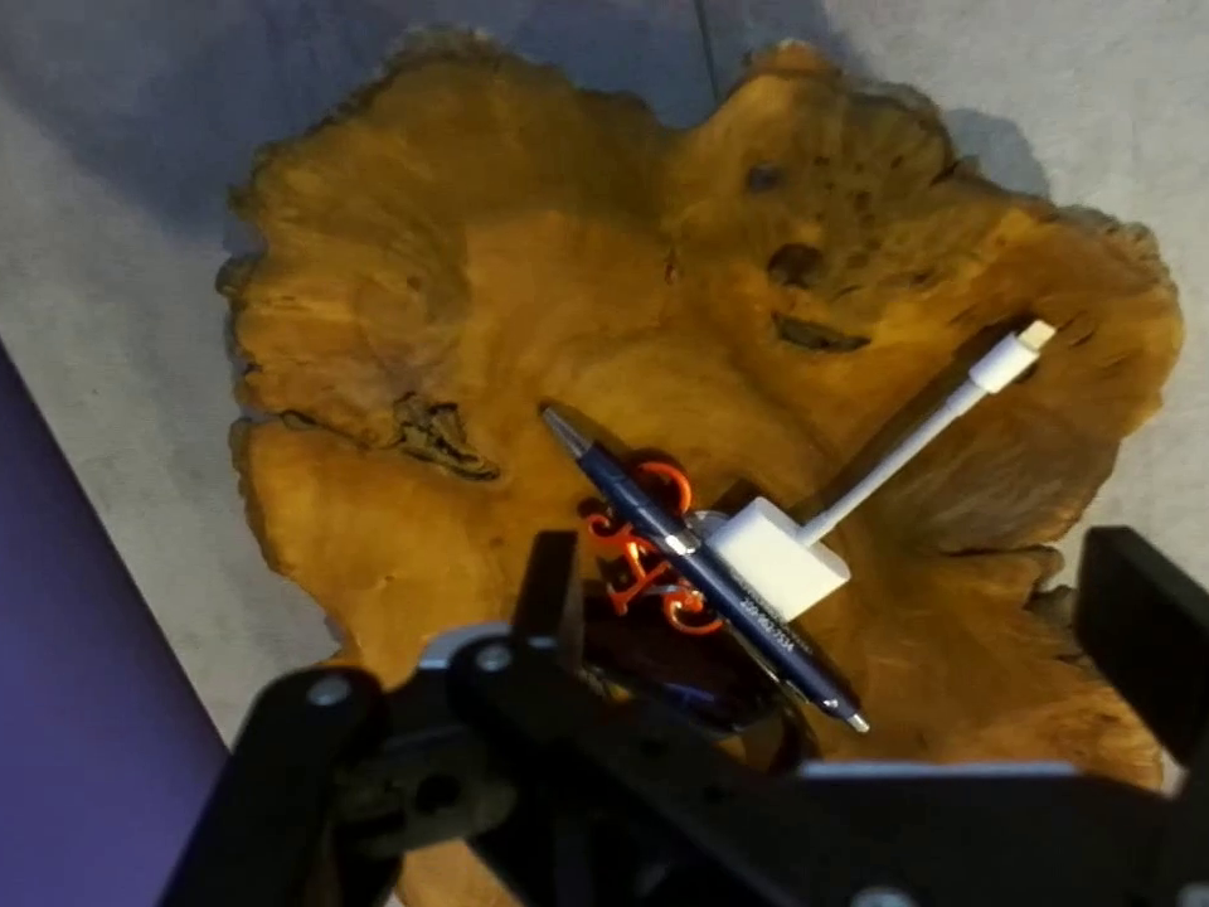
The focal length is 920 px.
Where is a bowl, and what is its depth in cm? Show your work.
Pixel: (584, 329)
Endpoints: (231, 348), (1138, 428)
Size in the image = √((1138 - 231)² + (428 - 348)²) = 911 px
Actual size ≈ 21.8 cm
Depth = focal length × actual size / size in the image = 920 × 21.8 / 911 = 22.0 cm
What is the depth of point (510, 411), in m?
0.243
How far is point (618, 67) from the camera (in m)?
0.238
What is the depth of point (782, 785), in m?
0.085
